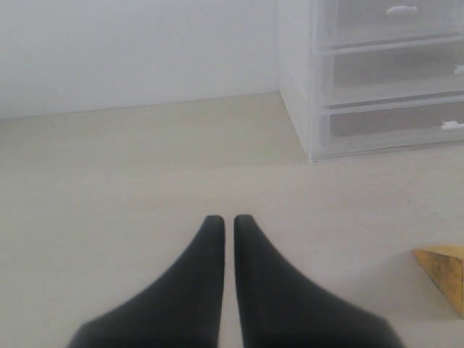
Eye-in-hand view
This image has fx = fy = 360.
Is the sponge at x=444, y=267 left or right of the robot hand? -> right
by how far is the sponge at x=444, y=267 above or below the gripper axis in the wrist cam image
Give it in meters. -> down 0.111 m
How far is it, along the gripper's heading, from the fingertips to the sponge at x=444, y=267 (meters)? -> 0.138 m
